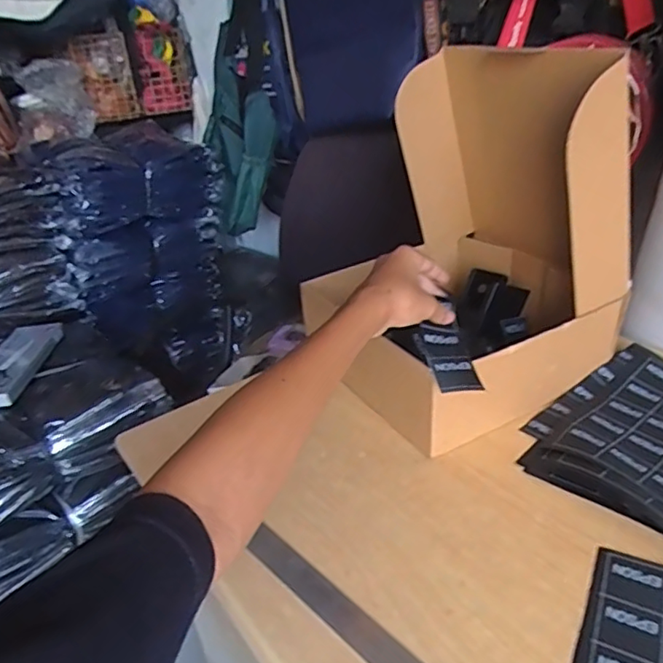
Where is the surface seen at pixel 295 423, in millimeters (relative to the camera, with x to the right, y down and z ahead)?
(-23, 59, 361)

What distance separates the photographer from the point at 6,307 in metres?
1.22

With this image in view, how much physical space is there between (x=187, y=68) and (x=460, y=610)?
1.69 metres

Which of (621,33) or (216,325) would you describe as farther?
(216,325)

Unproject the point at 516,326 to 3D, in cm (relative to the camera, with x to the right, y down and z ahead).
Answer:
(22.8, -0.6, 70.3)

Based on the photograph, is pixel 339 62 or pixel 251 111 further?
pixel 251 111

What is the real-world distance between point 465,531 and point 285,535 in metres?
0.15

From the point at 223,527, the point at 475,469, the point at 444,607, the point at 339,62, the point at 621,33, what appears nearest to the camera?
the point at 223,527

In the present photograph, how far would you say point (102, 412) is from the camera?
98.2cm

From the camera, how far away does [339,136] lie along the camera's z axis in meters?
1.21

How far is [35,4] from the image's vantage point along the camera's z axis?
1242 mm

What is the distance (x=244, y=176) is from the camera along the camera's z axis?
132.4 centimetres

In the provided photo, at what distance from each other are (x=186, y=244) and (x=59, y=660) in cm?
134.0

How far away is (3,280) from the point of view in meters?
1.20

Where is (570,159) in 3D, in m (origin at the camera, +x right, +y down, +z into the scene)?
(0.205, -0.147, 0.487)

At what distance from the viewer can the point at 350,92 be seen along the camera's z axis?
3.839ft

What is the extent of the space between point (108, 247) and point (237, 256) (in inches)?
21.71

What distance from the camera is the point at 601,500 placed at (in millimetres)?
491

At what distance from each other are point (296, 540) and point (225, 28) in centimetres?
134.7

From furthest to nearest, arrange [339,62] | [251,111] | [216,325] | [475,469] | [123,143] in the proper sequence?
1. [216,325]
2. [123,143]
3. [251,111]
4. [339,62]
5. [475,469]

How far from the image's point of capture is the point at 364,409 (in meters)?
0.63

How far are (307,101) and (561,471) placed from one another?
1.03 m

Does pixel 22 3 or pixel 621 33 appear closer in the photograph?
pixel 621 33
